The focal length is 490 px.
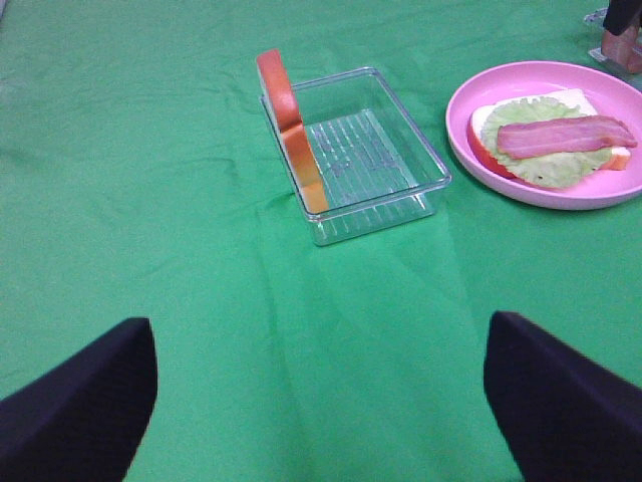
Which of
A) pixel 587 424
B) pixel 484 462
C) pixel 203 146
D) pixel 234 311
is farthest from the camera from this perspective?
pixel 203 146

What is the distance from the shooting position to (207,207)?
1.615ft

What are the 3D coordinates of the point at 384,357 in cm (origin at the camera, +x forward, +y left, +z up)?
(37.6, -5.0, -10.5)

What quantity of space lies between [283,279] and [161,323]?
106mm

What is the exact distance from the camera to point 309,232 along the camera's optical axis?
462 millimetres

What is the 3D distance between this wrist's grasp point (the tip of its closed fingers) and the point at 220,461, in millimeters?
262

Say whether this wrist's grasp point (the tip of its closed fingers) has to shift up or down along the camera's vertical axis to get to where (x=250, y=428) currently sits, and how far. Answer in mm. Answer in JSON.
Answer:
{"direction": "down", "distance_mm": 115}

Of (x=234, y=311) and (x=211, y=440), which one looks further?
(x=234, y=311)

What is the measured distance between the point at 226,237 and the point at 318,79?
204 millimetres

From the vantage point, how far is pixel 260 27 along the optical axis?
721 millimetres

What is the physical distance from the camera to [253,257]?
0.45m

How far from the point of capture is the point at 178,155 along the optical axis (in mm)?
546

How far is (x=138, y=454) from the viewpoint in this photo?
34.3 cm

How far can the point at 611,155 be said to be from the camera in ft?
1.55

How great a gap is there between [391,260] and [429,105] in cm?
22.7

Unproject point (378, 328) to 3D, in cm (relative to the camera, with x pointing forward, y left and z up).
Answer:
(39.2, -4.7, -8.7)

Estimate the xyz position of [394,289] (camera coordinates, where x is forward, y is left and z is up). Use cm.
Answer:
(41.5, -6.4, -5.9)

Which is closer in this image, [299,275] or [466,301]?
[466,301]

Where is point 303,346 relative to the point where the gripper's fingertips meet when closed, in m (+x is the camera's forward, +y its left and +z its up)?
(0.266, 0.012, -0.068)

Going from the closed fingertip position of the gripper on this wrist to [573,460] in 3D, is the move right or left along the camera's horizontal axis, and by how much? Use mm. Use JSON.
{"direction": "right", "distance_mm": 43}

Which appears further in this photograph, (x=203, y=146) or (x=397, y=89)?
(x=397, y=89)

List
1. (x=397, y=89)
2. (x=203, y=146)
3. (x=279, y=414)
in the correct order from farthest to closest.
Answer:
(x=397, y=89)
(x=203, y=146)
(x=279, y=414)

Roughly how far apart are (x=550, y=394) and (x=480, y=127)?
1.484 ft

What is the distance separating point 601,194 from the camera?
18.16 inches

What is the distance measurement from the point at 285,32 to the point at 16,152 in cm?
37.6

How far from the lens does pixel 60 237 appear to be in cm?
48.0

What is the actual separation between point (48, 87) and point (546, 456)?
71.6 cm
